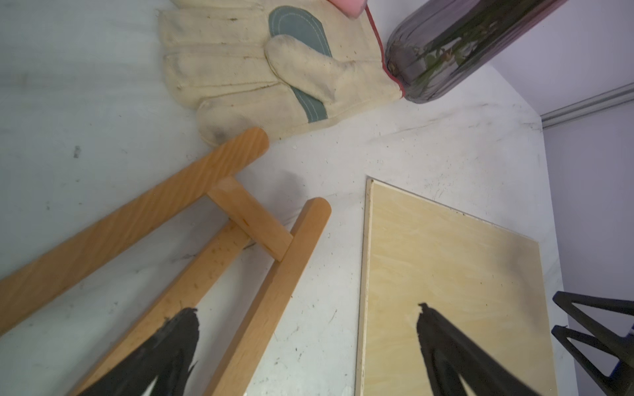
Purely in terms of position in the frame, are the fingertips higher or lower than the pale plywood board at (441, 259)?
lower
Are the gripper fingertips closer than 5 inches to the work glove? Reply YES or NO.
NO
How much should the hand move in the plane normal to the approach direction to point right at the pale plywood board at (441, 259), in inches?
right by 6.4 and down by 4.2
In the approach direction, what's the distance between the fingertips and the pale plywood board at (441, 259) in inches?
6.1
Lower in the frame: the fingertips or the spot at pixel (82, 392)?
the spot at pixel (82, 392)
